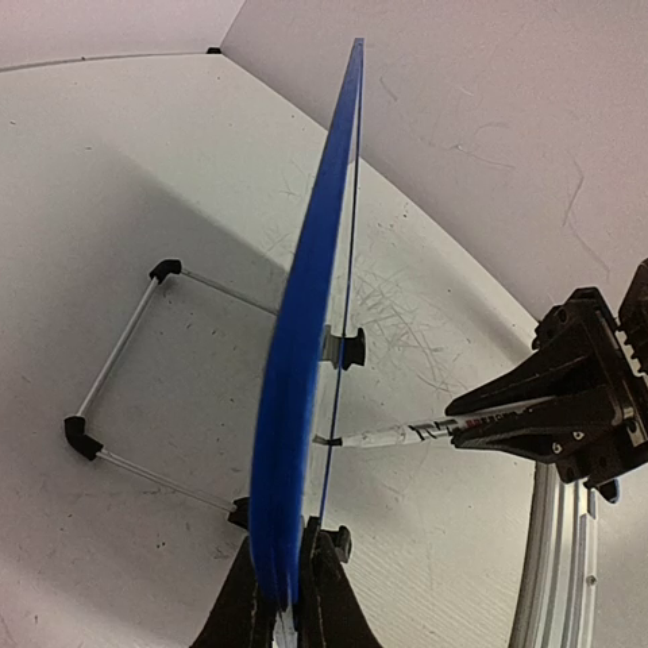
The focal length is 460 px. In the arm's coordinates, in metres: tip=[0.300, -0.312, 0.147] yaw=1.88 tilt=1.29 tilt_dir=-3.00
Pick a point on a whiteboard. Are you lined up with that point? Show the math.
Whiteboard: at (299, 407)
Going straight down, the gripper lands at: (143, 612)
Offset right in the image ≈ -0.028 m (measured in the arm's xy plane; from this camera angle, the point appears right of the landing spot)
Offset up in the image ≈ -0.001 m
Image right, in the arm's axes = (cos(yaw), sin(yaw)) = (cos(1.88), sin(1.88)) = (-0.304, 0.953)
Image up, in the arm's axes = (-sin(yaw), cos(yaw)) = (-0.953, -0.304)
Move = offset right · image right + offset up · image up = -0.028 · (-0.304, 0.953) + (-0.001) · (-0.953, -0.304) = (0.009, -0.026) m
Goal = tip + move = (0.300, -0.312) + (0.009, -0.026) = (0.309, -0.338) m
Distance to move = √(0.009² + (-0.026)²) = 0.028 m
Lined up (within 0.02 m)? 0.028 ≥ 0.02, so no
